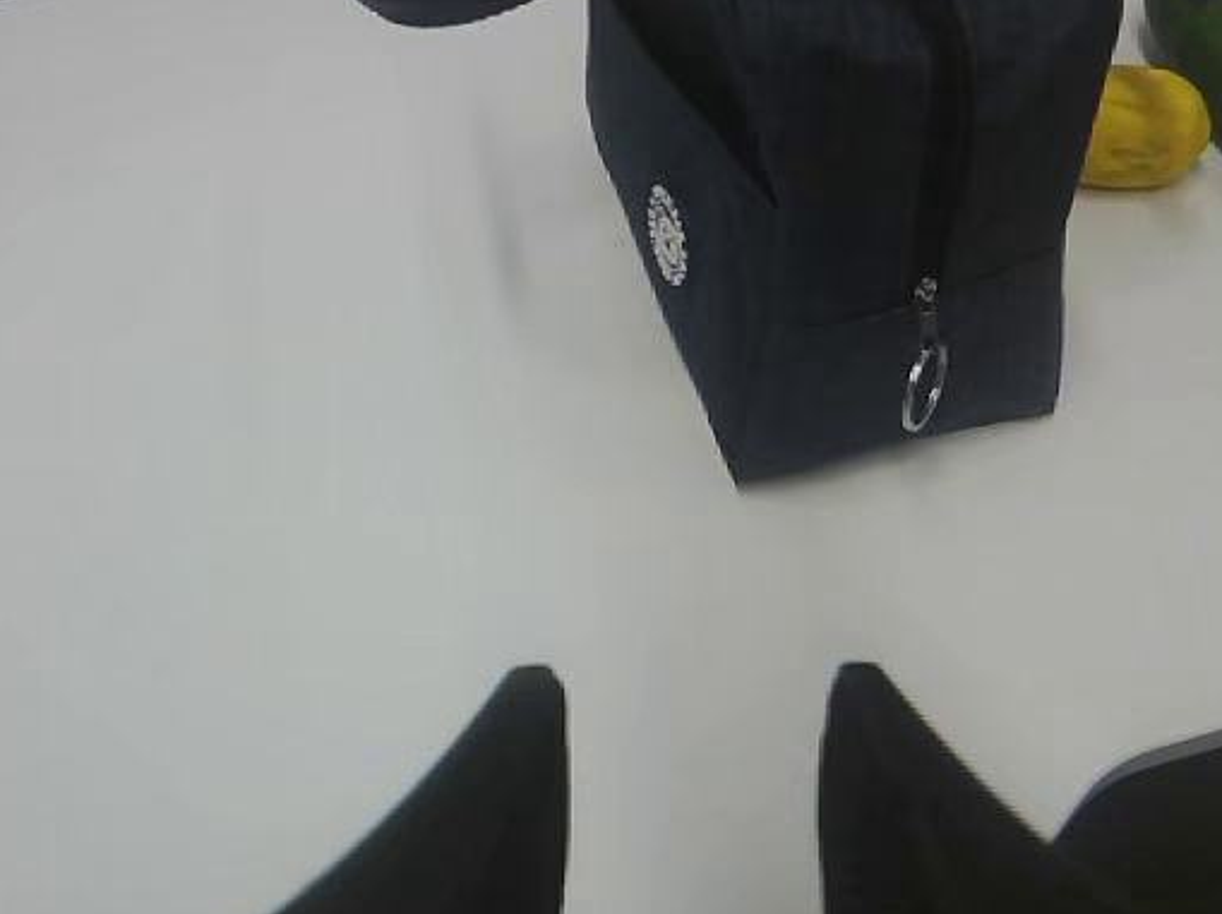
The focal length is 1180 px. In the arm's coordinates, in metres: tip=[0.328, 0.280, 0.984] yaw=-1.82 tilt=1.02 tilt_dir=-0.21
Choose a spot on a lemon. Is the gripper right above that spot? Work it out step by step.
Lemon: pixel (1146, 130)
Where the gripper would land: below the picture
Offset right in the picture ≈ 0.166 m
Offset up in the picture ≈ 0.323 m
Picture right, in the arm's axes = (cos(yaw), sin(yaw)) = (cos(-1.82), sin(-1.82)) = (-0.247, -0.969)
Picture up, in the arm's axes = (-sin(yaw), cos(yaw)) = (0.969, -0.247)
Move = offset right × picture right + offset up × picture up = 0.166 × (-0.247, -0.969) + 0.323 × (0.969, -0.247) = (0.272, -0.241) m
Goal = tip + move = (0.328, 0.280) + (0.272, -0.241) = (0.600, 0.039) m
Distance to move = √(0.272² + (-0.241)²) = 0.363 m
Lined up (within 0.02 m)? 0.363 ≥ 0.02, so no
